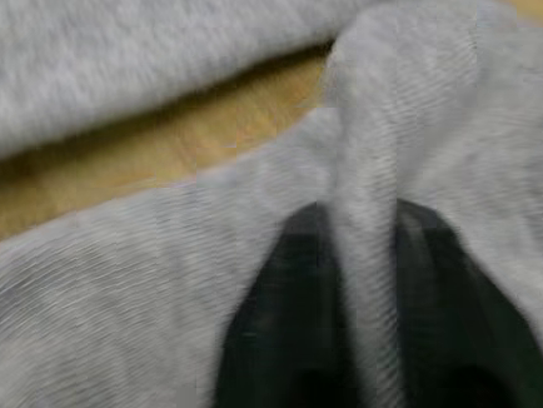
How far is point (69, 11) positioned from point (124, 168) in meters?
0.043

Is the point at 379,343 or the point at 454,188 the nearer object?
the point at 379,343

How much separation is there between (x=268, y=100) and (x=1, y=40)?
66mm

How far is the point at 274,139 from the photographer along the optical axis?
114 millimetres

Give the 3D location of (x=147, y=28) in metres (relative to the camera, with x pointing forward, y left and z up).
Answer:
(0.124, 0.032, 0.045)

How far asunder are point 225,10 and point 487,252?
88 millimetres

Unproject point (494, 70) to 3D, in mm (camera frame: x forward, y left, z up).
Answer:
(114, -55, 33)

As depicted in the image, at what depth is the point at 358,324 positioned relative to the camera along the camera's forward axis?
8.0 centimetres

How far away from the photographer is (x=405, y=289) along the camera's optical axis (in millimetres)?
69

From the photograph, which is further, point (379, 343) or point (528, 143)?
point (528, 143)

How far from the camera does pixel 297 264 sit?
0.249 feet

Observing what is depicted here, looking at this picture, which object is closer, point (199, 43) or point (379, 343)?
point (379, 343)

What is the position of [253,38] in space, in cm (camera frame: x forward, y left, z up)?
(12.4, 0.5, 4.3)

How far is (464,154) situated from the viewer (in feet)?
0.353

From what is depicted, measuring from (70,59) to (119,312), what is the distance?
0.064 metres

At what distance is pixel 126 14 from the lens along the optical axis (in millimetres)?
125

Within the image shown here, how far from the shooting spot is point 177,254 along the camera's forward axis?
96 millimetres

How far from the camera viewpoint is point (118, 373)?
0.296 ft

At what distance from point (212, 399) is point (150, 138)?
0.255 ft

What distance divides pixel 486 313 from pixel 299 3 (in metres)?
0.097

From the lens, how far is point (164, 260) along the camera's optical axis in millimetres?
96
